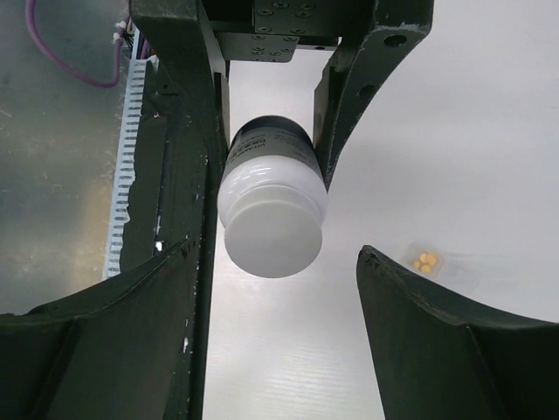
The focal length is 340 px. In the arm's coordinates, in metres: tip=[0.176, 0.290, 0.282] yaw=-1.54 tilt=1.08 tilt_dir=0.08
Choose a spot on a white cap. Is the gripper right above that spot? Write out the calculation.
White cap: pixel (272, 229)
Where the gripper would land: (274, 251)
Error right in the picture ≈ 0.001 m
Error up in the picture ≈ 0.007 m
Picture right, in the arm's axes = (cos(yaw), sin(yaw)) = (cos(-1.54), sin(-1.54)) = (0.031, -1.000)
Picture up, in the arm's axes = (-sin(yaw), cos(yaw)) = (1.000, 0.031)
Move = error right × picture right + error up × picture up = 0.001 × (0.031, -1.000) + 0.007 × (1.000, 0.031) = (0.007, -0.001) m
New position = tip + move = (0.176, 0.290) + (0.007, -0.001) = (0.183, 0.289) m
Distance to move = √(0.007² + (-0.001)²) = 0.007 m
Lined up (within 0.02 m)? 0.007 < 0.02, so yes
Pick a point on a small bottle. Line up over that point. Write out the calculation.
Small bottle: pixel (272, 199)
Where the gripper would land: (274, 251)
Error right in the picture ≈ 0.003 m
Error up in the picture ≈ 0.017 m
Picture right, in the arm's axes = (cos(yaw), sin(yaw)) = (cos(-1.54), sin(-1.54)) = (0.031, -1.000)
Picture up, in the arm's axes = (-sin(yaw), cos(yaw)) = (1.000, 0.031)
Move = error right × picture right + error up × picture up = 0.003 × (0.031, -1.000) + 0.017 × (1.000, 0.031) = (0.017, -0.002) m
New position = tip + move = (0.176, 0.290) + (0.017, -0.002) = (0.193, 0.288) m
Distance to move = √(0.017² + (-0.002)²) = 0.017 m
Already lined up (within 0.02 m)? 0.017 < 0.02, so yes
